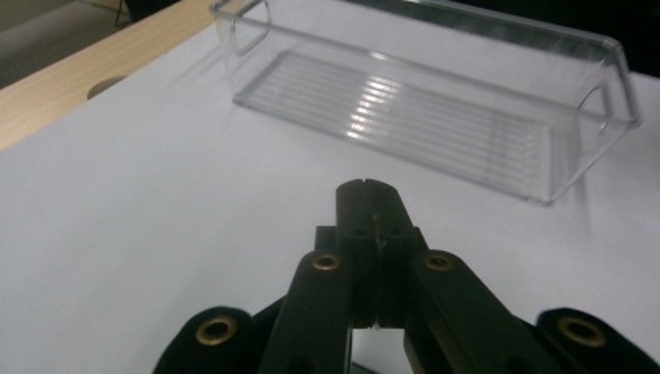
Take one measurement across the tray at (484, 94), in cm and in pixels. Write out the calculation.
Physical size ≈ 24.2 cm
Opposite edges: (223, 43), (626, 132)
Size in the image = √((626 - 223)² + (132 - 43)²) = 413 px
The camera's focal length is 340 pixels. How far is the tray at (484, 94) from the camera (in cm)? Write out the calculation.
Depth = focal length × physical size / size in the image = 340 × 24.2 / 413 = 19.9 cm
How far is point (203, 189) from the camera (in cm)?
21.6
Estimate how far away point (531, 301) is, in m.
0.181
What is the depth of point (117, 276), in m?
0.176
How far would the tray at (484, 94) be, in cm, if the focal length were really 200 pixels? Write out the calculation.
Depth = focal length × physical size / size in the image = 200 × 24.2 / 413 = 11.7 cm
